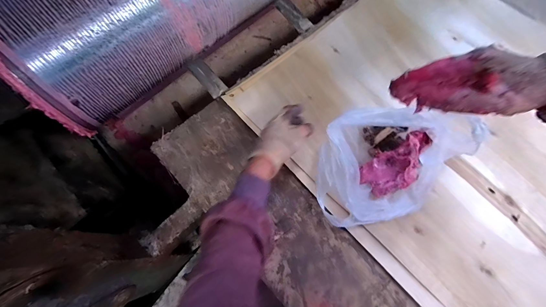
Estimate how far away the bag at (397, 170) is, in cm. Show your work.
Endpoints: (320, 148), (479, 147)
Actual size ~ 30.8 cm
Size in the image = sqrt((479 - 320)**2 + (148 - 147)**2) = 159 px
Focal length ~ 250 px
Distance = focal length * actual size / size in the image = 250 * 30.8 / 159 = 48.4 cm
